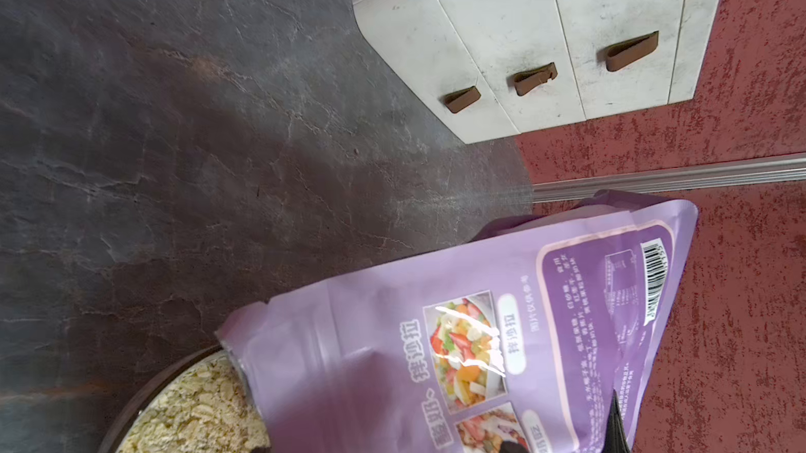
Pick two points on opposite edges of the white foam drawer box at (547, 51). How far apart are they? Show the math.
Actual size ≈ 28.0 cm
Edges: (377, 51), (704, 51)
Size in pixels = 704 − 377 = 327 px
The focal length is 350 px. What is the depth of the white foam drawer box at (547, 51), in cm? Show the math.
Distance from the camera = focal length × actual size ÷ size in pixels = 350 × 28.0 ÷ 327 = 30.0 cm
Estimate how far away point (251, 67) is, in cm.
22.4
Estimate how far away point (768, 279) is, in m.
0.61
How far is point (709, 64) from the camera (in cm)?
51.7
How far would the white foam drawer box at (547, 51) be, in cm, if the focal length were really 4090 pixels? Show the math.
Distance from the camera = focal length × actual size ÷ size in pixels = 4090 × 28.0 ÷ 327 = 350.2 cm
